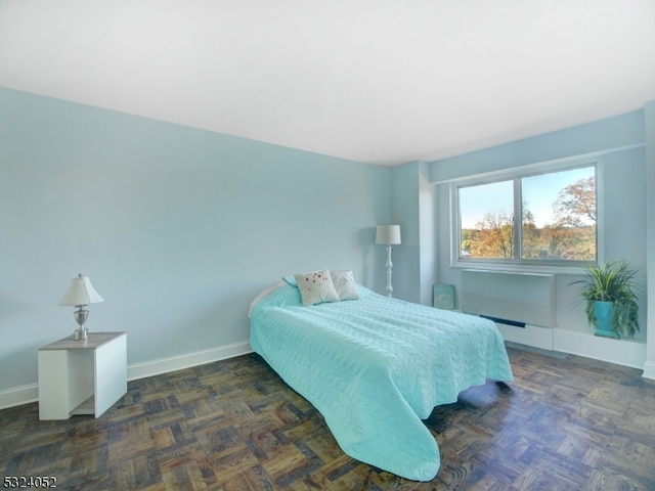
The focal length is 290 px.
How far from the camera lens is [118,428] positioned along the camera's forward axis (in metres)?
1.97

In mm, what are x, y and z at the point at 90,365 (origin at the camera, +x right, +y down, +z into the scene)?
(-1817, 922, 2217)

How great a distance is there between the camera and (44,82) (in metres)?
2.18

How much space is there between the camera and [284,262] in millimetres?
3621

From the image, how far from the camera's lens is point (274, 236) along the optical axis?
3.54 meters

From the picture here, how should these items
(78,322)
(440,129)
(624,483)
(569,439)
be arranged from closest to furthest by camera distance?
(624,483)
(569,439)
(78,322)
(440,129)

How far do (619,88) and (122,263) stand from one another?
4491 millimetres

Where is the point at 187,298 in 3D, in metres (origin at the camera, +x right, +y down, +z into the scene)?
(-1.44, 0.54, 2.97)

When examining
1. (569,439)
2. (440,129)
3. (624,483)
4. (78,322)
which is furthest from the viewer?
(440,129)

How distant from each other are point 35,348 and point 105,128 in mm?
1930

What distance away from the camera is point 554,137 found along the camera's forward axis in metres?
3.24

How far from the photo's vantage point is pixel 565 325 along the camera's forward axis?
10.9ft

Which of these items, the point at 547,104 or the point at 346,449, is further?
the point at 547,104

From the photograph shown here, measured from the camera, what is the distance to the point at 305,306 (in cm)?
307

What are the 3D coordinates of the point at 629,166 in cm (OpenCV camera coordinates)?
(305, -80, 292)

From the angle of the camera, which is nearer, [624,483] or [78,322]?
[624,483]

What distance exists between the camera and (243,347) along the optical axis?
3.30 metres

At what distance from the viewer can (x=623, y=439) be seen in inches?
71.1

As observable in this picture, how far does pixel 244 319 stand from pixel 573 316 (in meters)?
3.74

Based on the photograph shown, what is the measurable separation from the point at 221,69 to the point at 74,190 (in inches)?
65.8

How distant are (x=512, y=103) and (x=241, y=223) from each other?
2.91 meters

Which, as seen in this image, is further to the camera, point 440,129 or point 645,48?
point 440,129

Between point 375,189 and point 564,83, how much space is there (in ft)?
8.47
